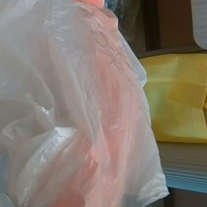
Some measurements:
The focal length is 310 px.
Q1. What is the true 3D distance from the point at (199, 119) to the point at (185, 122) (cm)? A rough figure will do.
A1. Best guess: 3cm.

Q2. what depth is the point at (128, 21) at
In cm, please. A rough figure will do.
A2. I'd say 95cm.

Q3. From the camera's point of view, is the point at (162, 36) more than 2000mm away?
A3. Nope

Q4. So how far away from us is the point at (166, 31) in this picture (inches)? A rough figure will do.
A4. About 39in from the camera.

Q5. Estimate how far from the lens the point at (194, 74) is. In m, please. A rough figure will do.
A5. Maybe 0.73m.

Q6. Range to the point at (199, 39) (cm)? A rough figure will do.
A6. 71cm.

